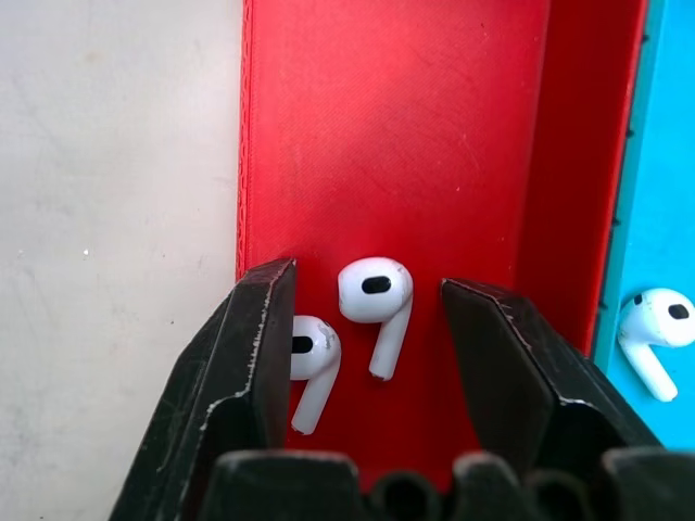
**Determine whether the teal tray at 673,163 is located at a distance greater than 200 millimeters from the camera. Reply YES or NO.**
NO.

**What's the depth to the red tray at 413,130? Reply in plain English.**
The red tray at 413,130 has a depth from the camera of 107 millimeters.

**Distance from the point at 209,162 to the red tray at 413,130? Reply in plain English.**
Straight-line distance, the red tray at 413,130 to the point at 209,162: 51 millimeters.

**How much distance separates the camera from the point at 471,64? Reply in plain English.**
From where the picture was taken, the point at 471,64 is about 106 millimeters away.

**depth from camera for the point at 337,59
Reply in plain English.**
The z-distance from the camera to the point at 337,59 is 103 millimeters.

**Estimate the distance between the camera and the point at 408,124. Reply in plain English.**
The point at 408,124 appears at a camera distance of 106 millimeters.

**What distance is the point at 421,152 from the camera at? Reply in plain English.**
The point at 421,152 has a depth from the camera of 107 millimeters.

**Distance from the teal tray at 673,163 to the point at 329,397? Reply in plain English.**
The real-world distance between the point at 329,397 and the teal tray at 673,163 is approximately 105 millimeters.

